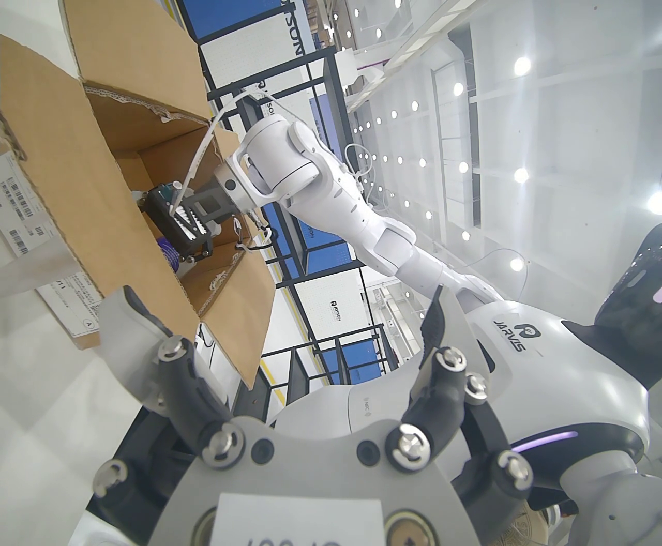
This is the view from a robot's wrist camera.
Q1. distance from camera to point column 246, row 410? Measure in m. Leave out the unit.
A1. 1.651

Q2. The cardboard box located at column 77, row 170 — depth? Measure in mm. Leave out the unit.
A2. 141

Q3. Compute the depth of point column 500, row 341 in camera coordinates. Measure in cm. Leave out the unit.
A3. 37.1

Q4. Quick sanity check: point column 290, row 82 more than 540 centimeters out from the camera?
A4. No.

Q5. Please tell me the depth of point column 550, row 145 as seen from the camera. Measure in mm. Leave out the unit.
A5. 3673

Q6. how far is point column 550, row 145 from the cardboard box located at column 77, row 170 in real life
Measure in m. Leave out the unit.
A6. 5.643

